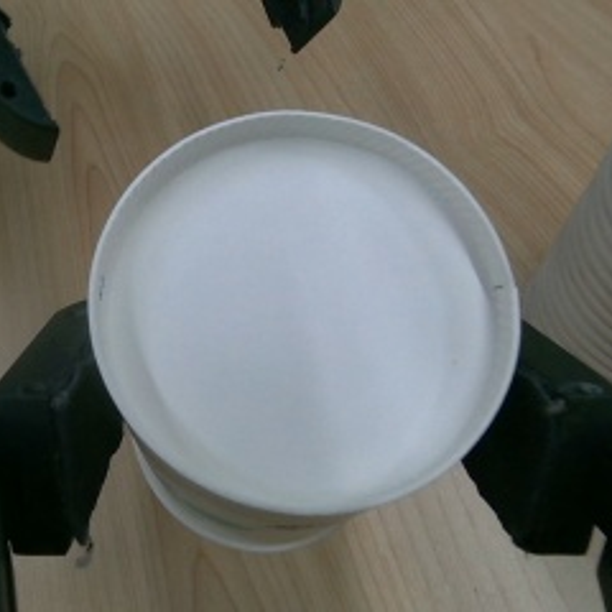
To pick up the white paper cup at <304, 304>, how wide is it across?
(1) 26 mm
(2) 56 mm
2
